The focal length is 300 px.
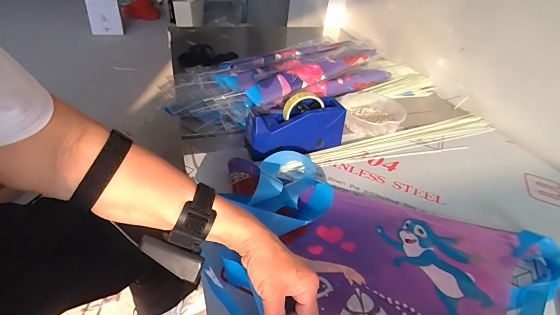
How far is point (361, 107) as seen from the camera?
2.669 feet

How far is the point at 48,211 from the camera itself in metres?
0.43

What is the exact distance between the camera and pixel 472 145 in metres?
0.73

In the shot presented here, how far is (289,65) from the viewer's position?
0.78 meters

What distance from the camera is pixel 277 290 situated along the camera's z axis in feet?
1.02

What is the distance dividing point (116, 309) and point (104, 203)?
668 mm

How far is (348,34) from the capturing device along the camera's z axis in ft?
4.57

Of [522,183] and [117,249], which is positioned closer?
[117,249]

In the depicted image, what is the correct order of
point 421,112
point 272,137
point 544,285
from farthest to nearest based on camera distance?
point 421,112 → point 272,137 → point 544,285

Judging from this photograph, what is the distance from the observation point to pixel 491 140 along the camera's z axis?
0.76 meters

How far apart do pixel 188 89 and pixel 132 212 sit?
40.8 cm

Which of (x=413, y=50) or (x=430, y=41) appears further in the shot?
(x=413, y=50)

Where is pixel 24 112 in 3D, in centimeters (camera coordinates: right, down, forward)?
(-18.7, -3.3, 22.2)

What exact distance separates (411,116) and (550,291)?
1.620 feet

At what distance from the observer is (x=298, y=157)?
59.8 centimetres

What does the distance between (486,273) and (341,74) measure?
1.893 ft

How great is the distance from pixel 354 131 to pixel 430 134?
0.619ft

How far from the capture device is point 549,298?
1.384 ft

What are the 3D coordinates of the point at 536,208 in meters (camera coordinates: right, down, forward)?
(0.483, 0.096, 0.571)

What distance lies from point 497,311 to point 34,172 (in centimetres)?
55.7

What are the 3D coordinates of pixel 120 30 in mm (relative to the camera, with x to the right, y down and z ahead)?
(-1172, -933, 2231)

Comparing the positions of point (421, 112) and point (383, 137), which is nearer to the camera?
point (383, 137)

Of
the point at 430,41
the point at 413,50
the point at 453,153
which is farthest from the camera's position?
the point at 413,50
